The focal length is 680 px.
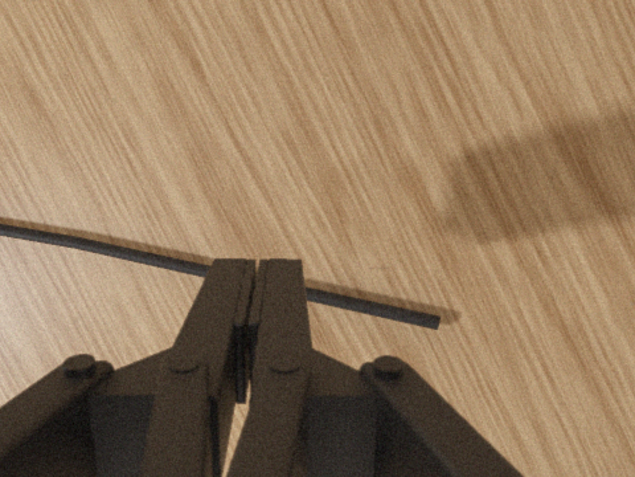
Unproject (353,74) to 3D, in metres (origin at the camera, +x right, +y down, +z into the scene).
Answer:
(0.008, -0.038, 0.158)

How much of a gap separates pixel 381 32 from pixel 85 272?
0.107m

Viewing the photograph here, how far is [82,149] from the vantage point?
0.606 ft

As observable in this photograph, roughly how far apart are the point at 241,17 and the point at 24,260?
0.098 meters

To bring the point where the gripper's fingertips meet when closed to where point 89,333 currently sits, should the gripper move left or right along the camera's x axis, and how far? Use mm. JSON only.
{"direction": "left", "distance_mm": 54}

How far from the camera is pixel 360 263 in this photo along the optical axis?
0.554ft

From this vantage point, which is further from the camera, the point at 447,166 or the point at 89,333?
the point at 89,333

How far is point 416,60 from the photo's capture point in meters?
0.153

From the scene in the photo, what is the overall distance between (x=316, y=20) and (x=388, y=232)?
2.06 inches

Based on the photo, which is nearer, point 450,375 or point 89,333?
point 450,375

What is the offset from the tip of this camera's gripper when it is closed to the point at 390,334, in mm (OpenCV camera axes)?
(31, 12, 24)

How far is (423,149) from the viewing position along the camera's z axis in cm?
15.7

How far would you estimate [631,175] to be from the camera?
0.146 m

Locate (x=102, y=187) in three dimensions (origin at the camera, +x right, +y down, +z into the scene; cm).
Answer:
(-5.9, -1.4, 18.6)

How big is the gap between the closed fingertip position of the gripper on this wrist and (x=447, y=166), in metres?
0.052

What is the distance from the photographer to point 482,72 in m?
0.149

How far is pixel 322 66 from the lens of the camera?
0.160m

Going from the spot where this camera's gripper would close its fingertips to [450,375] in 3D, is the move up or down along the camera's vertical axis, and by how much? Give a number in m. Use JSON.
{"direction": "down", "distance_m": 0.022}

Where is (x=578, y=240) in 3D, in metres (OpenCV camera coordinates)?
(0.058, 0.000, 0.152)

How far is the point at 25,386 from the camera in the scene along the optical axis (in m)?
0.212

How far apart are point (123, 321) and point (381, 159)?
0.089 m

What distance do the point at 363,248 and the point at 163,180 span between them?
5.6cm

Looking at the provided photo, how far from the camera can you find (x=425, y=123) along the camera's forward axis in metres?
0.156

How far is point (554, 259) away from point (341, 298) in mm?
51
